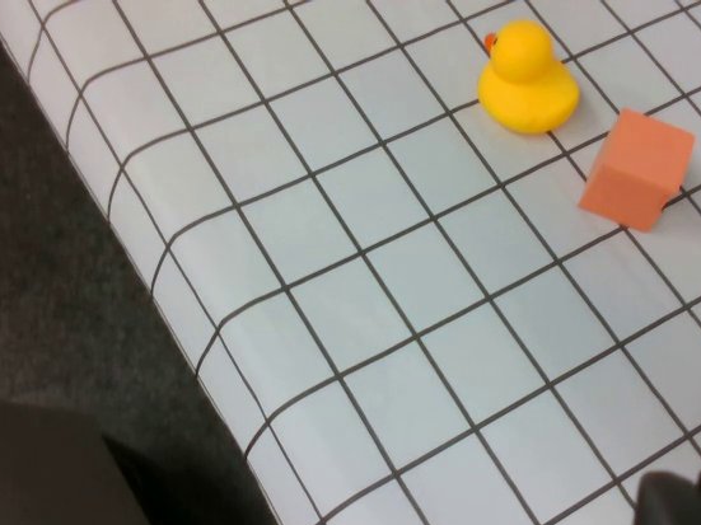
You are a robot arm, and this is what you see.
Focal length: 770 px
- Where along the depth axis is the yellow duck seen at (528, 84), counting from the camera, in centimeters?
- 37.9 centimeters
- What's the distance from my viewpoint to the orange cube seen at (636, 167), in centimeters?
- 35.1 centimeters
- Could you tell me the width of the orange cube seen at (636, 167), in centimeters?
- 3.9 centimeters
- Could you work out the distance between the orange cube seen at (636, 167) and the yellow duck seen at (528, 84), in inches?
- 2.7 inches
